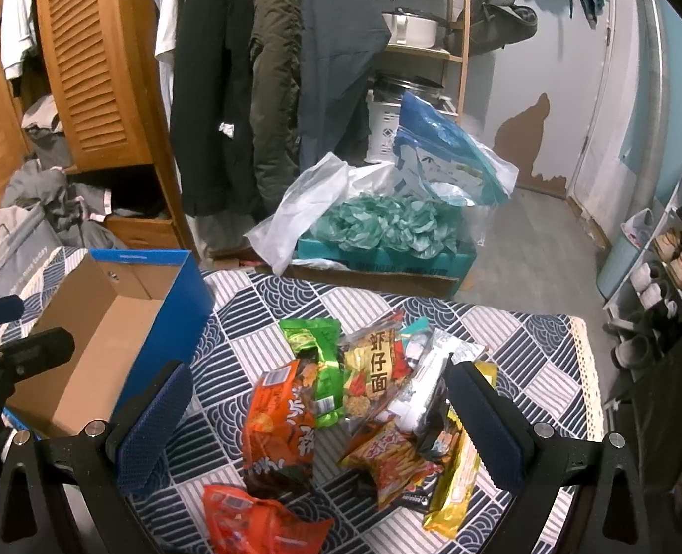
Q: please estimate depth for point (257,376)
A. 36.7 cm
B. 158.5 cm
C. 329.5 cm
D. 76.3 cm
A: A. 36.7 cm
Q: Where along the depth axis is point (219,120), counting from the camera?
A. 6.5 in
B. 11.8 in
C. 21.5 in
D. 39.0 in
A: C. 21.5 in
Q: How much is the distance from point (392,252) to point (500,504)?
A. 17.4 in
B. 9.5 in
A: A. 17.4 in
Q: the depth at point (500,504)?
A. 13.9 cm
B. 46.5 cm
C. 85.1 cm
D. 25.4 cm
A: D. 25.4 cm
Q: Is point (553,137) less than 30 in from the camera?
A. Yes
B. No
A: B. No
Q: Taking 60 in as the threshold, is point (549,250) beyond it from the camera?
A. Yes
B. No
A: B. No
